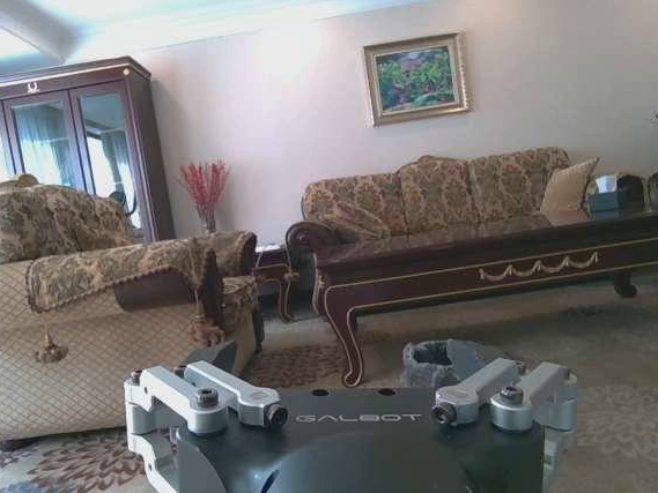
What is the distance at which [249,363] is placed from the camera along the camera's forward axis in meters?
2.255

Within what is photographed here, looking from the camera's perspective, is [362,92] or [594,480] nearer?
[594,480]

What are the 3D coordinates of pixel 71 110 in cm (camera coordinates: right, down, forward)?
(-190.8, -101.1, 330.7)

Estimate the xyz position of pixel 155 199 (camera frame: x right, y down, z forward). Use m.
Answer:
(-1.329, -0.363, 3.457)

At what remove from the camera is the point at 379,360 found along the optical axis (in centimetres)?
202.7

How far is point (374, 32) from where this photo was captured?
366.7 centimetres

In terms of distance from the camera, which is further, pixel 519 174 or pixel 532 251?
pixel 519 174

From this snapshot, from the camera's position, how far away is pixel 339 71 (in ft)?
12.106

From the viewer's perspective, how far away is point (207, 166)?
3736 millimetres

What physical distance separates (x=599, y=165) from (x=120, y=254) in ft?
11.992

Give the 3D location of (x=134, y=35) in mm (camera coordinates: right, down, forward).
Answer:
(-1594, -1737, 3676)

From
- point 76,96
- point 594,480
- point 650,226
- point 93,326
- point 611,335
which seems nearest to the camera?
point 594,480

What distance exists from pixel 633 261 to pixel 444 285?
714 mm

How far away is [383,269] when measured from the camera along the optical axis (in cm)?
172.9

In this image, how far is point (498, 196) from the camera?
11.122ft

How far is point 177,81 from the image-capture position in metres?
3.703

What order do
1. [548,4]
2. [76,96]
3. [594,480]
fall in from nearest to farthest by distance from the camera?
[594,480]
[76,96]
[548,4]

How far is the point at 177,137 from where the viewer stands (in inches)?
147.05

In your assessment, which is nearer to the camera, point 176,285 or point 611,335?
point 176,285

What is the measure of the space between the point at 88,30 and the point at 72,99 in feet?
2.574

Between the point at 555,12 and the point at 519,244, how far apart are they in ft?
9.517

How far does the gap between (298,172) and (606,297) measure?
2.336 m

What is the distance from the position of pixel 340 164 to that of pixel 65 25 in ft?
8.062
